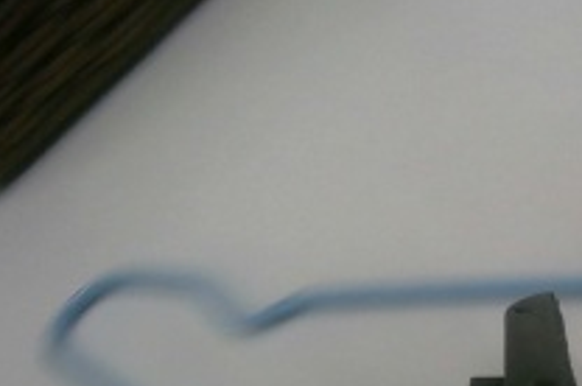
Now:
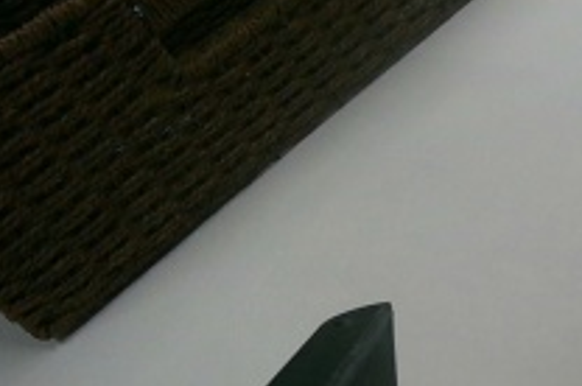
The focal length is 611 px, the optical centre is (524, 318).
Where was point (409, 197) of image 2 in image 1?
[554, 34]
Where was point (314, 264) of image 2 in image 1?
[386, 143]
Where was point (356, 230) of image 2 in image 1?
[458, 87]
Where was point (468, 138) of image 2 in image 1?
out of view
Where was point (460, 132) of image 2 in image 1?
out of view
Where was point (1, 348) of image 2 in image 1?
out of view
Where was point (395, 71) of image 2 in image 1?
out of view
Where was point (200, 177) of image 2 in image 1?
out of view
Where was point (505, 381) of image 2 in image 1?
out of view
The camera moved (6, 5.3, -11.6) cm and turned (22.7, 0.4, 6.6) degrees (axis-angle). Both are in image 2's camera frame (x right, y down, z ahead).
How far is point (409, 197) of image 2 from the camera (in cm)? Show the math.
Match in image 1: (554, 34)
Lens distortion: small
With the camera's turn undone = (554, 34) rotated by (-22.7, -0.4, -6.6) degrees = (531, 293)
Shift in x = 531 − 409 = 122 px
Pixels from centre = 531 − 524 = 7 px
Depth = (focal length × move right − pixels from centre × move ahead) / shift = (611 × 6 − 7 × (-11.6)) / 122 = (3666 − (-81.2)) / 122 = 3747.2 / 122 = 30.7 cm
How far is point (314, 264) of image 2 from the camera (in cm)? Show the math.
Match in image 1: (386, 143)
Lens distortion: small
With the camera's turn undone = (386, 143) rotated by (-22.7, -0.4, -6.6) degrees = (380, 406)
Shift in y = 406 − 264 = 142 px
Pixels from centre = 406 − 318 = 88 px
Depth = (focal length × move down − pixels from centre × move ahead) / shift = (611 × 5.3 − 88 × (-11.6)) / 142 = (3238.3 − (-1020.8)) / 142 = 4259.1 / 142 = 30.0 cm
